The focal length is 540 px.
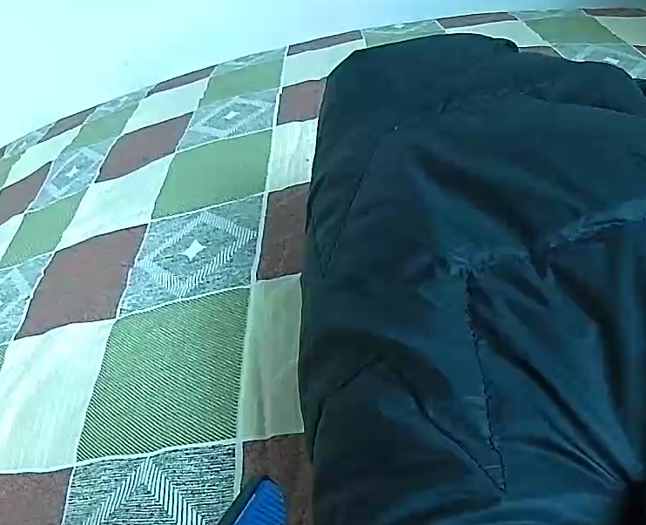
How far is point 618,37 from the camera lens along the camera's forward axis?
21.20 inches

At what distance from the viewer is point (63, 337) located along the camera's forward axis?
0.328 metres

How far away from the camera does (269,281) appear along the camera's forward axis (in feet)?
1.007

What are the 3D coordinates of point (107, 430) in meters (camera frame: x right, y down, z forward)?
(-0.115, 0.079, 0.253)

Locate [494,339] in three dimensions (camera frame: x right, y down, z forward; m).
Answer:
(0.044, 0.019, 0.133)

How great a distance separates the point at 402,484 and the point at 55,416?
9.40 inches

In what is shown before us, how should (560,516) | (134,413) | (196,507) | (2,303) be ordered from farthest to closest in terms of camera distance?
(2,303) → (134,413) → (196,507) → (560,516)

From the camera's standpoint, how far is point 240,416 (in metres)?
0.235

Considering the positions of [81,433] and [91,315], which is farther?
[91,315]

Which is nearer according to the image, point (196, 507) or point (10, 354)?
point (196, 507)

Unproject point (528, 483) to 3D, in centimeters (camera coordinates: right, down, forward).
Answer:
(4.4, 4.9, 10.6)

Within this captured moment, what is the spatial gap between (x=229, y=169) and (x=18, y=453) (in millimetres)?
267

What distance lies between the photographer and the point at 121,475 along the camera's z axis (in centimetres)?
22.8

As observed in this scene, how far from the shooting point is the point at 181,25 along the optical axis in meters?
0.684

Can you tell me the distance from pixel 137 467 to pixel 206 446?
0.038 meters

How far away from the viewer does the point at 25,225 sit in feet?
1.605

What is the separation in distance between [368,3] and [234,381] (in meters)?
0.582

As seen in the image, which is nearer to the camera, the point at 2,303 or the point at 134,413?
the point at 134,413

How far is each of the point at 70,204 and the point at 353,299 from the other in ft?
1.374

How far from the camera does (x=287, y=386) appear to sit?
0.242m

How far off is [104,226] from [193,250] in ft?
0.404

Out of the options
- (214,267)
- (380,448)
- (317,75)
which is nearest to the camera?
(380,448)

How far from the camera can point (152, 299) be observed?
1.067ft
